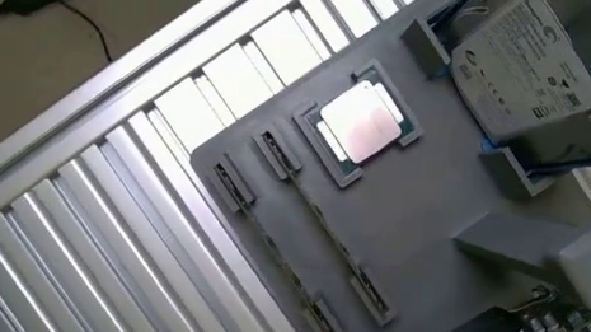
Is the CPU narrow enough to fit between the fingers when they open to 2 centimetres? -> No.
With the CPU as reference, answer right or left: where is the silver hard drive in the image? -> Right.
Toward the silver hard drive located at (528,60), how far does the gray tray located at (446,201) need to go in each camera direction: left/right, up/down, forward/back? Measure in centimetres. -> 0.9 centimetres to the right, then 6.7 centimetres up, then 9.1 centimetres back.
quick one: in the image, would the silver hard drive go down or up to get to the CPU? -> Down.
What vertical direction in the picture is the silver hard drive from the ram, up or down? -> Up.
